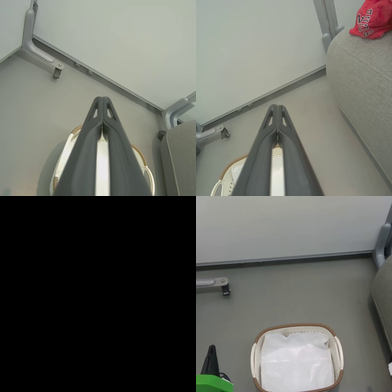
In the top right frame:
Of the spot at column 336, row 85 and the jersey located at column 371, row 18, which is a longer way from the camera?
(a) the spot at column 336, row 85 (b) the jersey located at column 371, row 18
a
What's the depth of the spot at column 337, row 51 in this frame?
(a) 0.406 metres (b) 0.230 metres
a
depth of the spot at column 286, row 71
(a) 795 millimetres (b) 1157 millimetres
a
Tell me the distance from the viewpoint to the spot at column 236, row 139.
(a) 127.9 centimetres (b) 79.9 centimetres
b
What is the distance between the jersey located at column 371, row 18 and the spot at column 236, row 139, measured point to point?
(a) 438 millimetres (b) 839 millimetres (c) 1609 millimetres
b
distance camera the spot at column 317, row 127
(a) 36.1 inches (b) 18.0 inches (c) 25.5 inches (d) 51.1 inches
c
